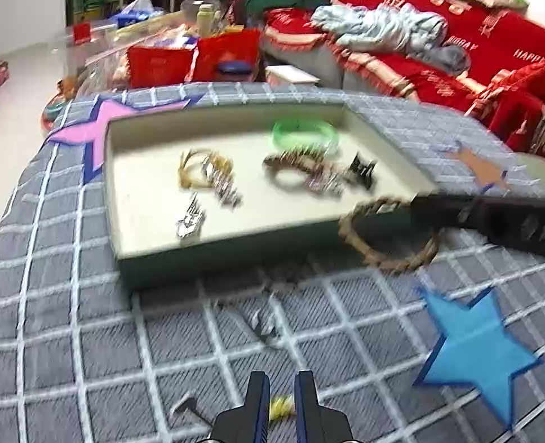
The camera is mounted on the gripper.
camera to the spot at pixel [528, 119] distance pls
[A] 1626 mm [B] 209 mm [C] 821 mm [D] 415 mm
[C]
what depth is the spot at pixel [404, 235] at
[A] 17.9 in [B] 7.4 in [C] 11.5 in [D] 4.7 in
[C]
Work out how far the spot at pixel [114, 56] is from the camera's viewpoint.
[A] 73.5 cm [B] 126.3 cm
[A]
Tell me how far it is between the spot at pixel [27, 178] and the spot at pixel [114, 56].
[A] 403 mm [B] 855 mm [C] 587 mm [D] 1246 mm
[C]
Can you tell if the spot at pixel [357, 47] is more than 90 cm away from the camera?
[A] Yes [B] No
[A]
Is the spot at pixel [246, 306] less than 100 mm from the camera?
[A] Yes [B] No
[B]
